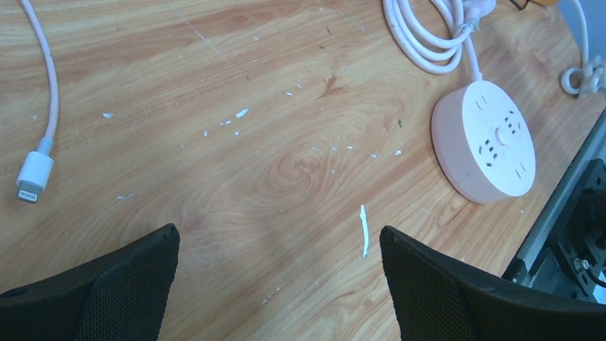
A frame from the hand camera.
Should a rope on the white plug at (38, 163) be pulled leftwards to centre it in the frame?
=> no
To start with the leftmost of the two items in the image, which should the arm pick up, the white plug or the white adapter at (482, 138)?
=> the white plug
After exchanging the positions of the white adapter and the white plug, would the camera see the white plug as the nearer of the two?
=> no
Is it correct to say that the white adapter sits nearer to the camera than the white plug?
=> no
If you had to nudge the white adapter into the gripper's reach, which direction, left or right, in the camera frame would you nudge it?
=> left
